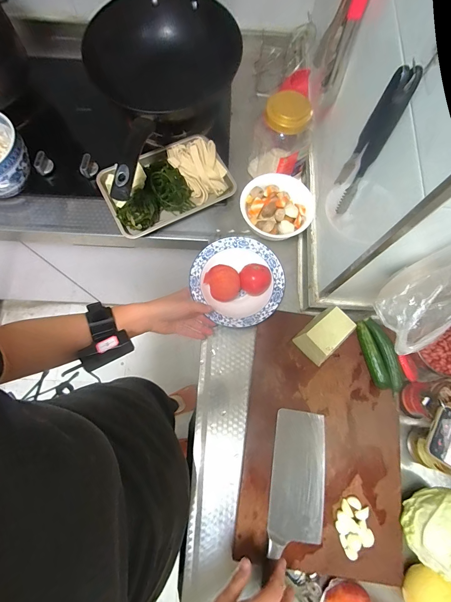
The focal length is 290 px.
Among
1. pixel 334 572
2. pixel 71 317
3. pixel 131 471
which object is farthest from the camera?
pixel 334 572

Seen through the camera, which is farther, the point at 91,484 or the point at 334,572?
the point at 334,572

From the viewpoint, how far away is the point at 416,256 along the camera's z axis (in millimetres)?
355

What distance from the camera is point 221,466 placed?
0.716 metres

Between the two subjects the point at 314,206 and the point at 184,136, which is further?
the point at 184,136

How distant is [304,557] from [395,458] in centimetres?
21.7

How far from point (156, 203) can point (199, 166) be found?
0.388 ft

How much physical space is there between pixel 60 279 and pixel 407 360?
148.3cm

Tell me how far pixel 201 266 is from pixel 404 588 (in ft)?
2.022

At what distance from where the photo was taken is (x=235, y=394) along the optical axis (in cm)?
79.7

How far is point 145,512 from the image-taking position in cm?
32.4

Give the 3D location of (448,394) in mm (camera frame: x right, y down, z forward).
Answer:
(375, 157, 487)

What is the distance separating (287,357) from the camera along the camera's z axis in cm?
53.9

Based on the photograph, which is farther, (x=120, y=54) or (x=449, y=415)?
(x=120, y=54)

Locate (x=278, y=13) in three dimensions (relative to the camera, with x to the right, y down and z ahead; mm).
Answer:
(136, -742, 749)

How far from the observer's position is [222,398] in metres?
0.791

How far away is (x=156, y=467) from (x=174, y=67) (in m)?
0.879

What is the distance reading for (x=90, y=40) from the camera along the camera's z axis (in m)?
0.636

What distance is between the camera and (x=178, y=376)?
1329mm

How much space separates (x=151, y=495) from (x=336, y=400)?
0.344m

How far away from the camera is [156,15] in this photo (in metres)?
0.641

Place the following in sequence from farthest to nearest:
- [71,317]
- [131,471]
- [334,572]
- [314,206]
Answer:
[314,206] → [334,572] → [71,317] → [131,471]

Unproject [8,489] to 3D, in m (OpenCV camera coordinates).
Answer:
(-0.151, 0.131, 0.202)
